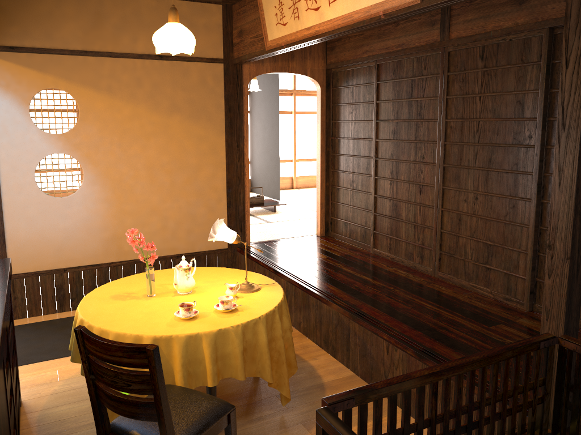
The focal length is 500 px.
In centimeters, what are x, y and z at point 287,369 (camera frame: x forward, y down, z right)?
(312, 103, -2)

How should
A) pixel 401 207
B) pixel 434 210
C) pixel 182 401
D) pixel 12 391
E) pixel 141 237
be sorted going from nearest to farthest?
1. pixel 182 401
2. pixel 12 391
3. pixel 141 237
4. pixel 434 210
5. pixel 401 207

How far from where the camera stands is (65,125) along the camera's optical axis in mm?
14491

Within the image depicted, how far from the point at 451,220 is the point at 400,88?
1.37 meters

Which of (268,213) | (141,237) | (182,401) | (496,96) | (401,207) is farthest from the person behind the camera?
(268,213)

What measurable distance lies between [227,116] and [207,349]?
3.19 m

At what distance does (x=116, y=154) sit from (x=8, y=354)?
265 centimetres

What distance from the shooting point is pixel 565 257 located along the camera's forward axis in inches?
84.0

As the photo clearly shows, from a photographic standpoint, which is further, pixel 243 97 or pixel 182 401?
pixel 243 97

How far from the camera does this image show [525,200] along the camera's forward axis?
11.9 feet

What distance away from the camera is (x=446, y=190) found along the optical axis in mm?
4341

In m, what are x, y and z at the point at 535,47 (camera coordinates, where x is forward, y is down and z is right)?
(3.49, -1.08, 1.70)

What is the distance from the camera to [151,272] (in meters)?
3.26

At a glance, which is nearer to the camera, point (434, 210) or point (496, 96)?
point (496, 96)

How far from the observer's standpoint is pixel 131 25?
4837 mm

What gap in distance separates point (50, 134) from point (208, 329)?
2.91 metres

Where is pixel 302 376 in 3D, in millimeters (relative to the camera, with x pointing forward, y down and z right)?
(3638, 1257, 88)

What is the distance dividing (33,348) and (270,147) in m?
5.85

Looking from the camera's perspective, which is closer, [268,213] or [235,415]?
[235,415]

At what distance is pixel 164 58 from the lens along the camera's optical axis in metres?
5.02

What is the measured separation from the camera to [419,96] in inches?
179

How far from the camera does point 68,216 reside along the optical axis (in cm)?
481

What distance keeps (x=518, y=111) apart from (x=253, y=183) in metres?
6.88
